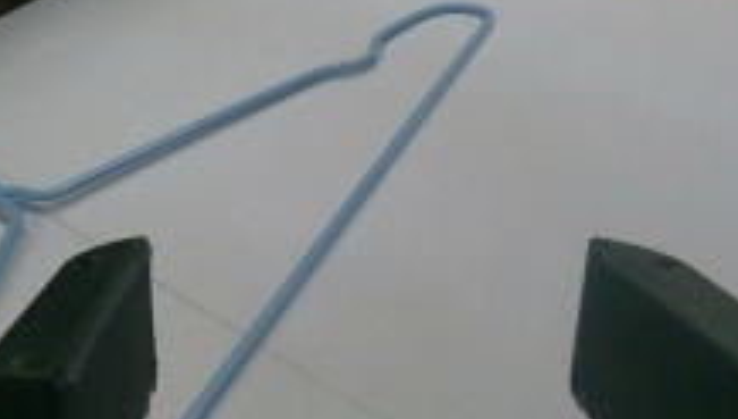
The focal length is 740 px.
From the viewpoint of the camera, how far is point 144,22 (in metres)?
0.358

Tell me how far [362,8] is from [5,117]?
171 mm

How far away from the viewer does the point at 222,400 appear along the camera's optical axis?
203 mm

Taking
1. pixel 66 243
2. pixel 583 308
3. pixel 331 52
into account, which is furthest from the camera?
pixel 331 52

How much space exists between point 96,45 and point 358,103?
0.133 metres

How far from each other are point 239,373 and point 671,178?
6.55 inches

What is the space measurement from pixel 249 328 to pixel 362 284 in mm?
39

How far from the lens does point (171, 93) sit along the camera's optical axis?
0.313 m

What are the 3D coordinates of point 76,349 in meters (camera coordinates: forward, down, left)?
(0.071, 0.014, 0.029)

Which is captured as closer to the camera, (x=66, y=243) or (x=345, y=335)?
(x=345, y=335)

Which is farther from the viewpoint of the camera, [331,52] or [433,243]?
[331,52]

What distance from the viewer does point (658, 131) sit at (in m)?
0.292

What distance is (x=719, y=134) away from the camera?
11.42 inches

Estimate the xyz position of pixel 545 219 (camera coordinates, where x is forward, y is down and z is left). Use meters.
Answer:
(0.257, 0.004, -0.059)

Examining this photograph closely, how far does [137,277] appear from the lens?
0.090m

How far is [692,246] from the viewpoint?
24.7cm

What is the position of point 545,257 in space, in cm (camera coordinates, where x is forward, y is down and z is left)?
(24.4, 1.6, -5.6)

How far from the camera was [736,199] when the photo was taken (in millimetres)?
264

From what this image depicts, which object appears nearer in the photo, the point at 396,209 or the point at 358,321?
the point at 358,321

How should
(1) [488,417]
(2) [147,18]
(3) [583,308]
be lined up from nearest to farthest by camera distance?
(3) [583,308]
(1) [488,417]
(2) [147,18]

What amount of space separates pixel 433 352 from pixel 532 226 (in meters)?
0.063

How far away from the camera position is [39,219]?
0.258 m
